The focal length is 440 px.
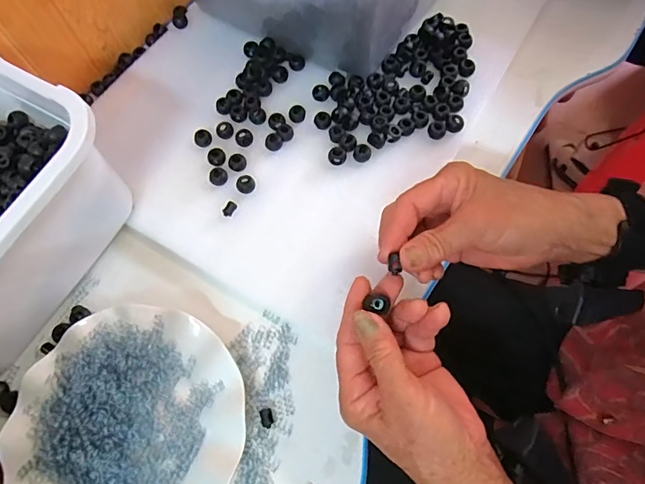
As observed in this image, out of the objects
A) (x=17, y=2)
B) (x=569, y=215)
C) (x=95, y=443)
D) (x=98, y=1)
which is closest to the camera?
(x=569, y=215)

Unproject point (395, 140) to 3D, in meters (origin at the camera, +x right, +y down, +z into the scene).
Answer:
(0.072, -0.101, 0.444)

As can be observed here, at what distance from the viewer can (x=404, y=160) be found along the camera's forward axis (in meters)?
0.44

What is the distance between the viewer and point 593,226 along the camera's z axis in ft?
0.98

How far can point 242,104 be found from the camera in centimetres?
47.2

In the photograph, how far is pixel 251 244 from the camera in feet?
1.36

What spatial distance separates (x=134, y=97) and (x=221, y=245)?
225 mm

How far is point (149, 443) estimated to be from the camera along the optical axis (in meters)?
0.34

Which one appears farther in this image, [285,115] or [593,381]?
[285,115]

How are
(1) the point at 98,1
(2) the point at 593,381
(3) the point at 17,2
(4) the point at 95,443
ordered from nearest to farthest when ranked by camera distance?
1. (4) the point at 95,443
2. (2) the point at 593,381
3. (3) the point at 17,2
4. (1) the point at 98,1

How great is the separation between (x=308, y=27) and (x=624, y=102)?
1.10 metres

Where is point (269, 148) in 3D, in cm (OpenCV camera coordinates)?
(-5.3, -9.4, 44.9)

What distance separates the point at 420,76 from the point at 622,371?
335 mm

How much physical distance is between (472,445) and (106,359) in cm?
28.2

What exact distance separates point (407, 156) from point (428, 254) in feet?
0.56

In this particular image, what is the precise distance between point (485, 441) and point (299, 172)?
0.28 m

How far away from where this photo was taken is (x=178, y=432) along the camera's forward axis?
0.35 m

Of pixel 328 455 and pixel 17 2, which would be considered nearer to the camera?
pixel 328 455

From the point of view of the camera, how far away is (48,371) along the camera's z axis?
1.195 feet

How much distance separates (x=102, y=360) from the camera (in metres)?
0.36

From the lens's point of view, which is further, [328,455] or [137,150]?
[137,150]

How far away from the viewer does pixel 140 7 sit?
20.74 inches

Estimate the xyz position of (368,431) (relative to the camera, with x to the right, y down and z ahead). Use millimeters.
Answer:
(29, 119, 278)
